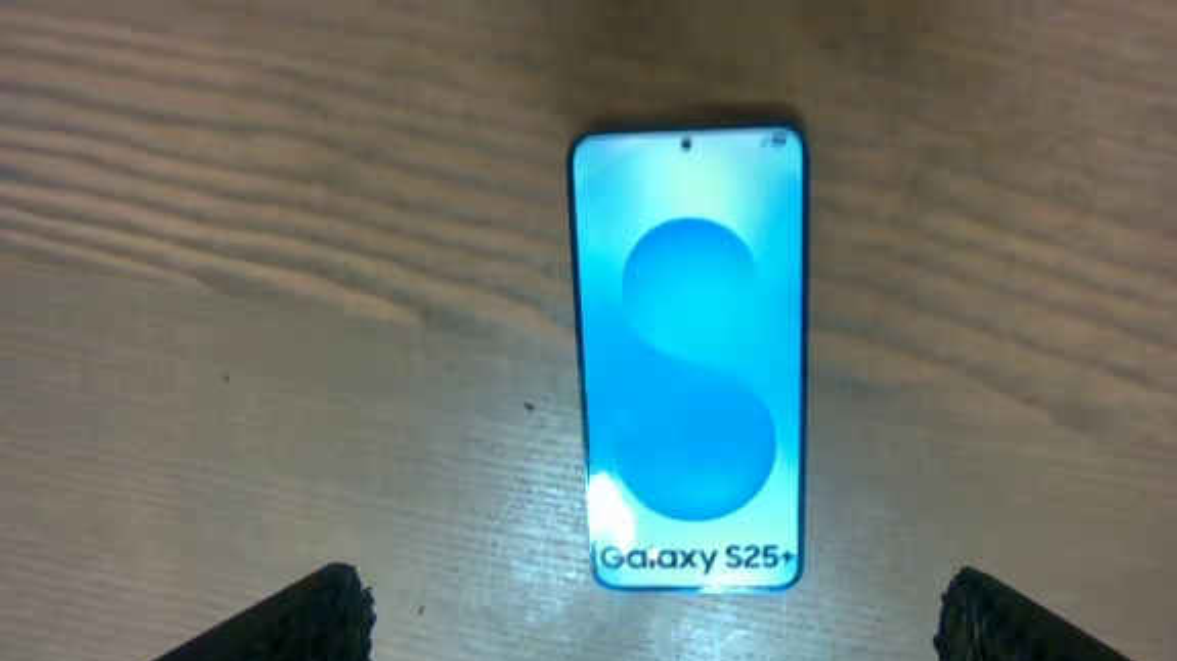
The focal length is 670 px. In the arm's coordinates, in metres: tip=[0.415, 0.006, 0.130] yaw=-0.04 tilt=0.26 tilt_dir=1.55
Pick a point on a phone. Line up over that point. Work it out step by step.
Phone: pixel (688, 197)
Spot straight below the gripper: (659, 397)
Offset right in the image ≈ 0.008 m
Offset up in the image ≈ 0.064 m
Image right, in the arm's axes = (cos(yaw), sin(yaw)) = (cos(-0.04), sin(-0.04)) = (0.999, -0.040)
Image up, in the arm's axes = (-sin(yaw), cos(yaw)) = (0.040, 0.999)
Move = offset right × image right + offset up × image up = 0.008 × (0.999, -0.040) + 0.064 × (0.040, 0.999) = (0.011, 0.064) m
Target = tip + move = (0.415, 0.006) + (0.011, 0.064) = (0.426, 0.070) m
Length of the move = √(0.011² + 0.064²) = 0.065 m
Already lined up (within 0.02 m)? 0.065 ≥ 0.02, so no
